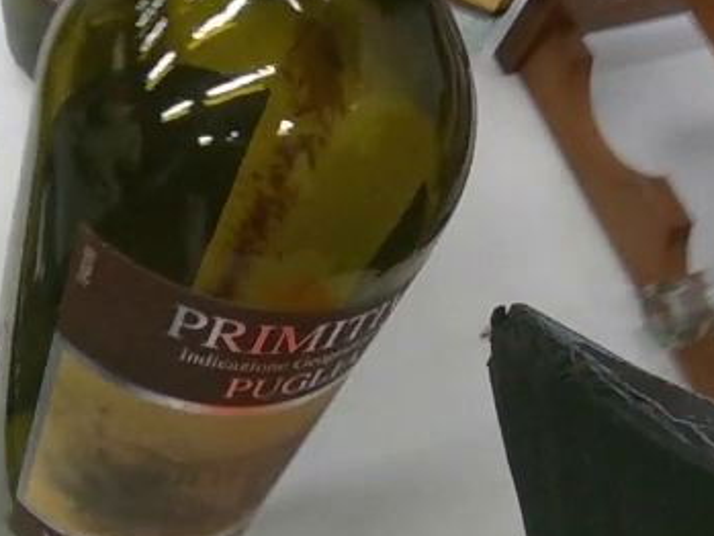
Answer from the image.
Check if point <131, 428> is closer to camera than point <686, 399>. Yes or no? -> no
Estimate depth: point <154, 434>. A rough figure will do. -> Close to 15 cm.
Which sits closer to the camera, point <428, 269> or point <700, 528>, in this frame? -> Point <700, 528>, I think.
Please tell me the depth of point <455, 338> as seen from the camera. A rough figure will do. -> I'd estimate 41 cm.
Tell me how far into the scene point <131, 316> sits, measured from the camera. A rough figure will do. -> Depth: 13 cm.
